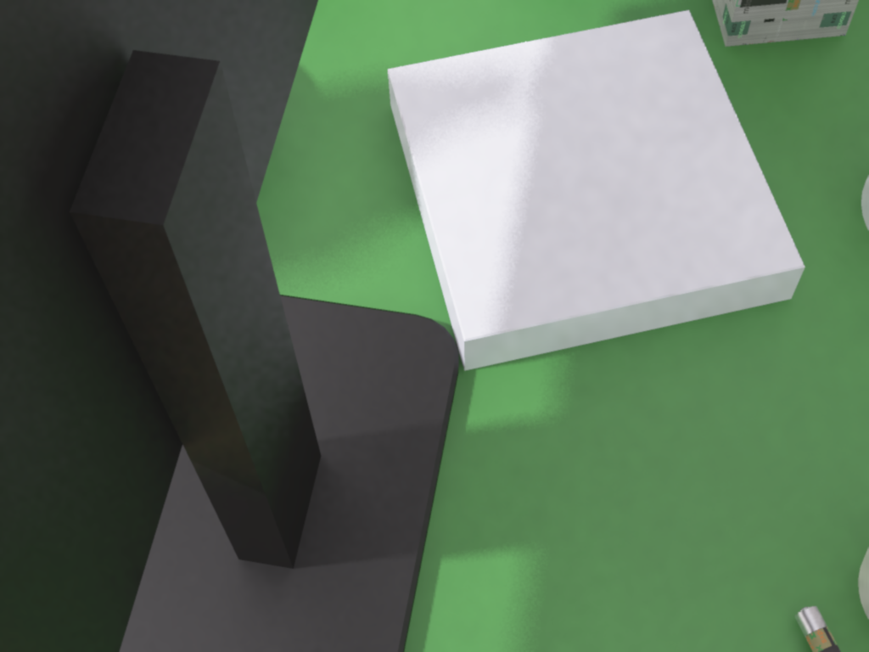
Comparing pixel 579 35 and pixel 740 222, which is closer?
pixel 740 222

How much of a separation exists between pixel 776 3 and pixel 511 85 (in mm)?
155

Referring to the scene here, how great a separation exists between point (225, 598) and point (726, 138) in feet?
1.09

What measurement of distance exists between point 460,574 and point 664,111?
0.26m

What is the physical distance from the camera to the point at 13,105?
28.5 cm

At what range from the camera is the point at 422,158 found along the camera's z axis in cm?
63.6

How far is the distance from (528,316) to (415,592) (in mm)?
138

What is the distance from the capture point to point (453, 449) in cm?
59.0

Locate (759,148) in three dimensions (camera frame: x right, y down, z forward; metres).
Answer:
(0.174, -0.095, 0.672)

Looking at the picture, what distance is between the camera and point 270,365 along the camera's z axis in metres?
0.45

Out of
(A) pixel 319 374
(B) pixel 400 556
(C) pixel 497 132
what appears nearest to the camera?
(B) pixel 400 556

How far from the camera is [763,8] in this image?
0.68m

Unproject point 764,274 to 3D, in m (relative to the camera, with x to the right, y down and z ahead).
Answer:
(0.157, -0.024, 0.597)

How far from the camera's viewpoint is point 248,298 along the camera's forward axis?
41.0 centimetres

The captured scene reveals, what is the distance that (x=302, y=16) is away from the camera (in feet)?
1.75

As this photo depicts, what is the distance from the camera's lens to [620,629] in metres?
0.55

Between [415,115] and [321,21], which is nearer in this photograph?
[415,115]

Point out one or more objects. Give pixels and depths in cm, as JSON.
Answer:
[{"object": "box", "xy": [587, 189], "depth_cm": 62.4}]
